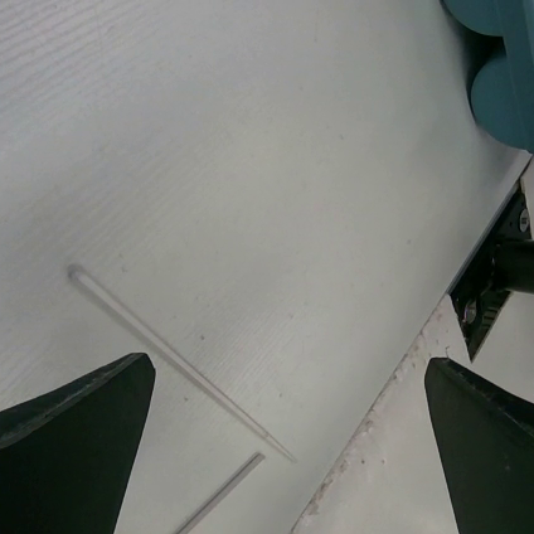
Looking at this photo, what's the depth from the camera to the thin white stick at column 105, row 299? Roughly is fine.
~257 millimeters
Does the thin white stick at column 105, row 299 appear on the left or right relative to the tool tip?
left
